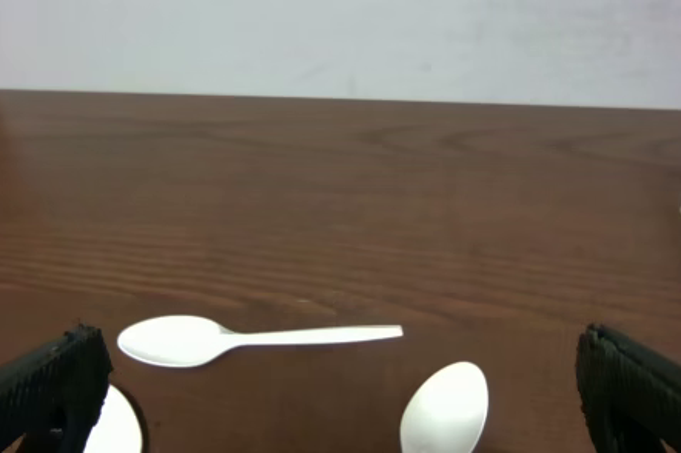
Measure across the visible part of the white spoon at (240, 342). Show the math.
Physical size ≈ 13.6 cm
Endpoints: (117, 342), (347, 342)
Size in the image = 347 - 117 = 230 px
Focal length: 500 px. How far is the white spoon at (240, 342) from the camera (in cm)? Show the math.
Distance = focal length · physical size / size in the image = 500 · 13.6 / 230 = 29.6 cm
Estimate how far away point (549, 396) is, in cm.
27.1
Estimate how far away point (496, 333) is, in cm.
30.8
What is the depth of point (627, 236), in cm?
38.6
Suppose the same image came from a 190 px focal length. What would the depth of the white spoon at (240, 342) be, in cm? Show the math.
Distance = focal length · physical size / size in the image = 190 · 13.6 / 230 = 11.2 cm
